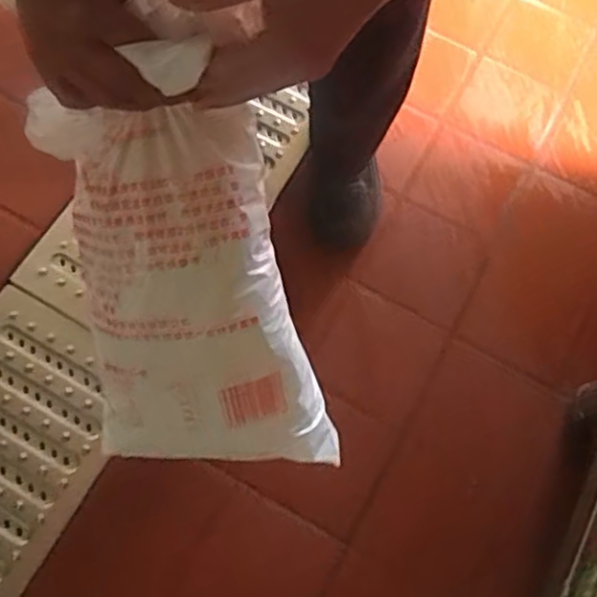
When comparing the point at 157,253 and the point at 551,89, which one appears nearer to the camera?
the point at 157,253

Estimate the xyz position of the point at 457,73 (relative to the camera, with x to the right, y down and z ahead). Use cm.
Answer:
(25.1, -35.6, 111.3)

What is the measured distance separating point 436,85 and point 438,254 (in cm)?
28.6

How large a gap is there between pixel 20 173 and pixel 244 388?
0.663m

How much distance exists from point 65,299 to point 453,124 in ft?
2.043

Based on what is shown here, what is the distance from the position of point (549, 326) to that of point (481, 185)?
226mm

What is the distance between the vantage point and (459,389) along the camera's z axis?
3.117 feet

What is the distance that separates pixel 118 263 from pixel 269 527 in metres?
0.499

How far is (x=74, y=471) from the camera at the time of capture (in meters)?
0.884

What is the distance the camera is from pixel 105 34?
0.375 meters

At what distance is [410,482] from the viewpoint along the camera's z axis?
904mm

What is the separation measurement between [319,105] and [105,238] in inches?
22.22

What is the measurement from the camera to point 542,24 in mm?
1148

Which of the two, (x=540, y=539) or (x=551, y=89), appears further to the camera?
(x=551, y=89)

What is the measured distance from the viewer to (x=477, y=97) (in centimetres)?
110.1

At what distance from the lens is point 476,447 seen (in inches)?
36.16

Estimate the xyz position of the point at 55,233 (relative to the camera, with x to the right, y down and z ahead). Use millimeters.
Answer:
(-335, -90, 976)

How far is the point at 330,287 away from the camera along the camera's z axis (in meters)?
0.980

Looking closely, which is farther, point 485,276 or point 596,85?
point 596,85

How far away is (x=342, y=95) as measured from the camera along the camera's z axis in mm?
932

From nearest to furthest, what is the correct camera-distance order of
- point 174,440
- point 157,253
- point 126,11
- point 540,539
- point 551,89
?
point 126,11 < point 157,253 < point 174,440 < point 540,539 < point 551,89

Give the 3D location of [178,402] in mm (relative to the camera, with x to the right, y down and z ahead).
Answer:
(-86, 74, 518)

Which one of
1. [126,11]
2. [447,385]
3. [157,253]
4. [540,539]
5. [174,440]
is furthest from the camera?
[447,385]
